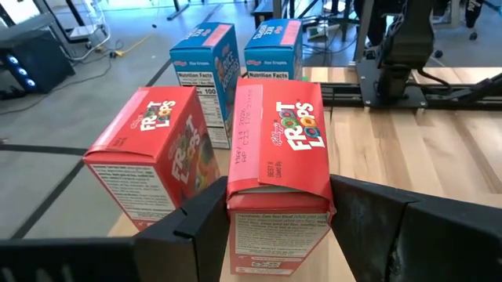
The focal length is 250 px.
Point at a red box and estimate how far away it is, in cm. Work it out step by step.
Pixel: (279, 197)
Opposite edges: (228, 177), (329, 177)
Size in the image = 329 - 228 = 101 px
Real size: about 3.7 cm
Distance from the camera = focal length * real size / size in the image = 250 * 3.7 / 101 = 9.2 cm
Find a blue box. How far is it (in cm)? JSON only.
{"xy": [272, 50], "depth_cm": 21.0}
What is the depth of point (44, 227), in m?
1.41
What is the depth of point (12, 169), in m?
1.79
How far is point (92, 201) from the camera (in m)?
1.51
